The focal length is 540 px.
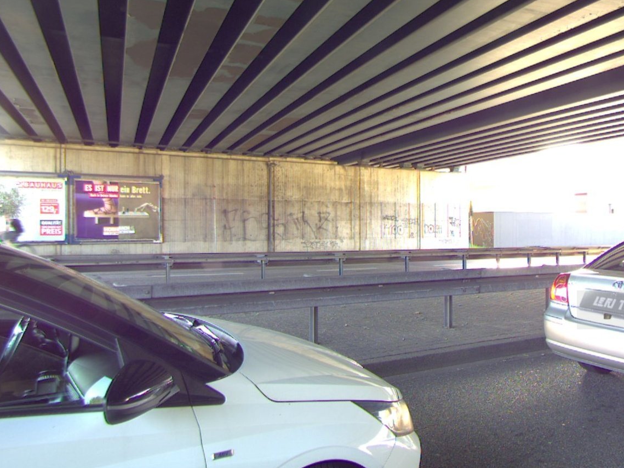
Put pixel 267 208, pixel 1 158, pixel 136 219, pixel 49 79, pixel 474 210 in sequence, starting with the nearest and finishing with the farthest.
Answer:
pixel 49 79 < pixel 1 158 < pixel 136 219 < pixel 267 208 < pixel 474 210

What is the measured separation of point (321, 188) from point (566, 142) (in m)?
12.5

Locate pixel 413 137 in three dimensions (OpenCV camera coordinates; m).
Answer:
(4.87, -4.44, 25.57)

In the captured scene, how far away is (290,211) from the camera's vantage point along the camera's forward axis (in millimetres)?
28255

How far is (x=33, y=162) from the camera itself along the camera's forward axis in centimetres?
2268

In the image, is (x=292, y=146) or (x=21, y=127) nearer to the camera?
(x=21, y=127)

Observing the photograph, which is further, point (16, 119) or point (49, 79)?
point (16, 119)

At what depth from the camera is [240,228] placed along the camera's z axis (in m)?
27.0

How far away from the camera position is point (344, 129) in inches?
878

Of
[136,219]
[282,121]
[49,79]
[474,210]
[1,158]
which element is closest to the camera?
[49,79]

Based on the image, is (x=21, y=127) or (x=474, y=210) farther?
(x=474, y=210)

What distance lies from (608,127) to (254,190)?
16.3 metres

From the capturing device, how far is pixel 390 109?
59.8 feet

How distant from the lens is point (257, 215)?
27404 mm

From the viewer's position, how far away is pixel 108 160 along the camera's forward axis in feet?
78.9

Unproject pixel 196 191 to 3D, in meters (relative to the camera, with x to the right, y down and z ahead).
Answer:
(-5.49, -1.96, 25.89)

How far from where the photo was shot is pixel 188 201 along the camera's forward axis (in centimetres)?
2574

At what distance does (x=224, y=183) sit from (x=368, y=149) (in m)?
8.63

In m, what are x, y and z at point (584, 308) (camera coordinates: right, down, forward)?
(2.35, 0.62, 4.57)

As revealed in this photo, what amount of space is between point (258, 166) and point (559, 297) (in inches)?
917

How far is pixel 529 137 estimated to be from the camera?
25066mm

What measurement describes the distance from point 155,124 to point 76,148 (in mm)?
4600

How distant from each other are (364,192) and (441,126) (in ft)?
25.8
